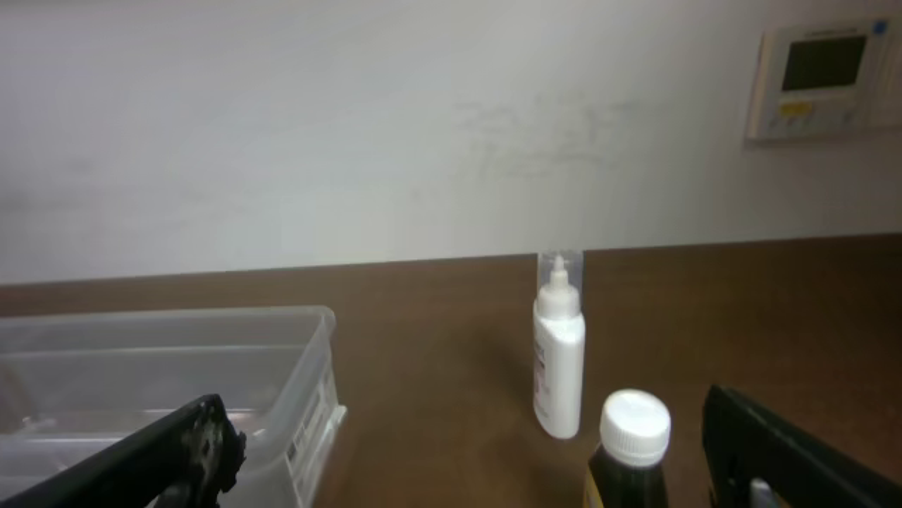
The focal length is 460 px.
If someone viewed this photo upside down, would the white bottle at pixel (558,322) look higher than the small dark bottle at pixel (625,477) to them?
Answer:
no
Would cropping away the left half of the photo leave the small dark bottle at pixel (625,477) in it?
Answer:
yes
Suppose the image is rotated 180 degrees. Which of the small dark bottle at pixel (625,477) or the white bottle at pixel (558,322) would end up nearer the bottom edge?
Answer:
the white bottle
